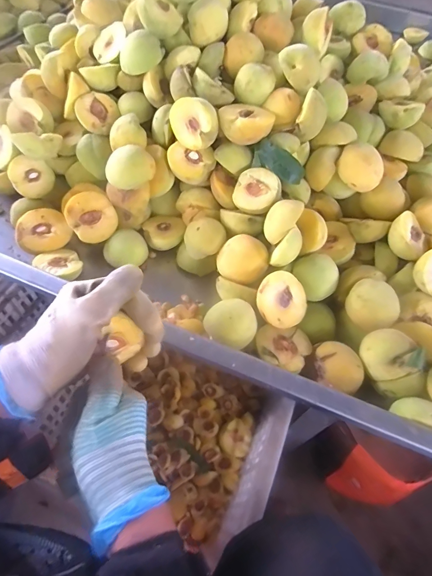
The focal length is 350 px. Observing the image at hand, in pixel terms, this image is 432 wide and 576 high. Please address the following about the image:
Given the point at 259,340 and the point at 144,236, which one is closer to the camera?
the point at 259,340

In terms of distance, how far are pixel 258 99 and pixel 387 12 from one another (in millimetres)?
899

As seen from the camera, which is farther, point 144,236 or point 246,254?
point 144,236

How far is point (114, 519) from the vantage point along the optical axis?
245 mm

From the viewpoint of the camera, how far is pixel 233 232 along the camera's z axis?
0.443 metres

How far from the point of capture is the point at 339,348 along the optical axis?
387mm

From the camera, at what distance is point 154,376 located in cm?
72.1

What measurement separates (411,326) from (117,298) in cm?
32.8

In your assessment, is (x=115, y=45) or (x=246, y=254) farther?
(x=115, y=45)

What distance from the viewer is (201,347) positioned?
361 millimetres

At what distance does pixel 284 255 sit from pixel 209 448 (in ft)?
1.284

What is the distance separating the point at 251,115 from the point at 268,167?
0.220ft

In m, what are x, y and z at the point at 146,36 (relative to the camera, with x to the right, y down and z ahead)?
(-0.091, -0.327, 0.454)

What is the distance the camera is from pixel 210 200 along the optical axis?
1.547 feet

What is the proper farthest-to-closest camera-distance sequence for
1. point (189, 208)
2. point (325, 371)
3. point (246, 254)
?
point (189, 208)
point (246, 254)
point (325, 371)

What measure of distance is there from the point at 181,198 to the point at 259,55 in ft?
0.741

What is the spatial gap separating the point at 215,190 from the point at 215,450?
44.0 centimetres

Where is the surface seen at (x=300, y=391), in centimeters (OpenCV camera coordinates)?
(8.3, 10.2, 34.2)

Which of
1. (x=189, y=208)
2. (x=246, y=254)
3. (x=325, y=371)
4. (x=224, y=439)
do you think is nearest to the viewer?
(x=325, y=371)

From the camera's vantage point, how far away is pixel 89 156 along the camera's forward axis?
48.8cm

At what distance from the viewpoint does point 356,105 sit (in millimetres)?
516

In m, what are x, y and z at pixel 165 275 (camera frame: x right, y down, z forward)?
(-0.071, -0.018, 0.494)

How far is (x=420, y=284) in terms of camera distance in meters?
0.403
